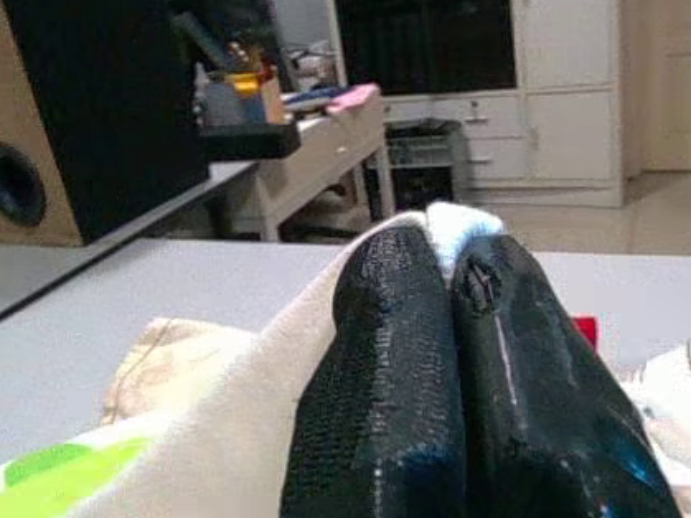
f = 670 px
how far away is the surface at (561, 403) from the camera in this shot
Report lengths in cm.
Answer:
6.1 cm
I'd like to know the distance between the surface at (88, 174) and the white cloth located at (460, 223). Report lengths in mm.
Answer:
840 mm
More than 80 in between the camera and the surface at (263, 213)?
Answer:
no
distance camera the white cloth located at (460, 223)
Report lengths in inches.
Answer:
3.6 in
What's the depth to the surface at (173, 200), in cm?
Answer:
98.0 cm
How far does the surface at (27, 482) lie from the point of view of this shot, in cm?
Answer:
33.4 cm
